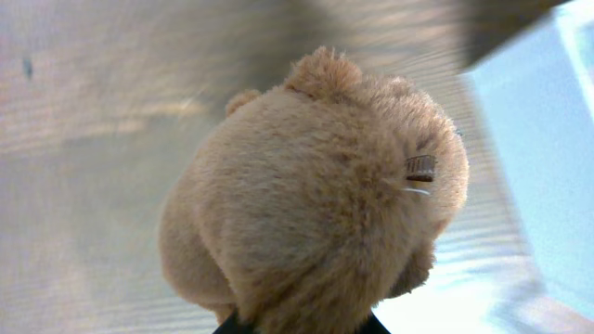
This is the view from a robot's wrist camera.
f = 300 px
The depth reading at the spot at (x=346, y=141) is 7.0 centimetres.
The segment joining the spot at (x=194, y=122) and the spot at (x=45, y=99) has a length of 13.8 centimetres.
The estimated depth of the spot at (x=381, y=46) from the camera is 24.5 centimetres.
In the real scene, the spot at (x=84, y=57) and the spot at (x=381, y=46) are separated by 25.6 centimetres, point to point.
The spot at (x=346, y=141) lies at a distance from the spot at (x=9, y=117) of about 33.6 centimetres.
